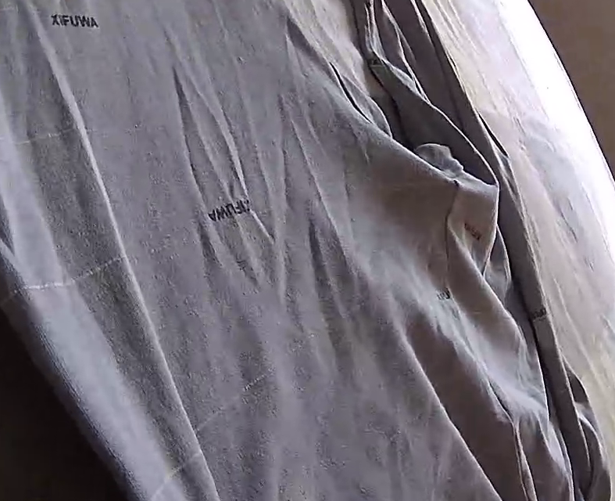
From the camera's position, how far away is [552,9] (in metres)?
2.25

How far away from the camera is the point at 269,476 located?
0.16 metres

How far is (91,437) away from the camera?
0.12 m

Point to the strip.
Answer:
(419, 73)

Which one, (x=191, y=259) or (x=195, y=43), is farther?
(x=195, y=43)

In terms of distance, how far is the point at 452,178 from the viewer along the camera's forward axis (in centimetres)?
28.3

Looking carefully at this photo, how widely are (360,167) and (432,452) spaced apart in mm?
123

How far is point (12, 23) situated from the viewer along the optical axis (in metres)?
0.15

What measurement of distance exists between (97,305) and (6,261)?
0.03 meters

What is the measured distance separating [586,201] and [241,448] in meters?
0.71

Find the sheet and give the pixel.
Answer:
[552,98]

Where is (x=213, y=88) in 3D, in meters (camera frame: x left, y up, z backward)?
(0.035, 0.060, -0.208)

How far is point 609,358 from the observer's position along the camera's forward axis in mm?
536

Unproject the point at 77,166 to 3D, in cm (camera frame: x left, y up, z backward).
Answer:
(6.4, 2.5, -15.3)

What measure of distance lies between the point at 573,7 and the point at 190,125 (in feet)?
8.38

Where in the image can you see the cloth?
[209,229]

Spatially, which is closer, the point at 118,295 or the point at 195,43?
the point at 118,295

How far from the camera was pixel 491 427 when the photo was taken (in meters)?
0.25

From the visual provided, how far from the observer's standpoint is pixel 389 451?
0.653ft

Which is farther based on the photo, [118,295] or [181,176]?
[181,176]
